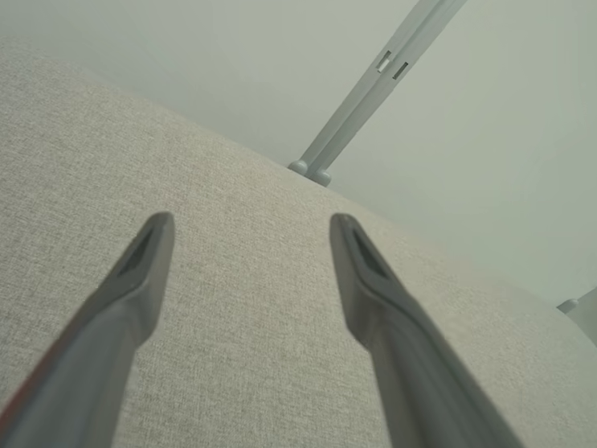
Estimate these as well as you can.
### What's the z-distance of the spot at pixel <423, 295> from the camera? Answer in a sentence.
I'd estimate 0.386 m.

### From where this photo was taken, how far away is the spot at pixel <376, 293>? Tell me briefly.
Approximately 0.085 m.

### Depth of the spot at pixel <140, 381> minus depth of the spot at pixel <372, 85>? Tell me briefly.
Close to -0.530 m.

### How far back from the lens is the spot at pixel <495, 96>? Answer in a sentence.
Its depth is about 0.759 m.

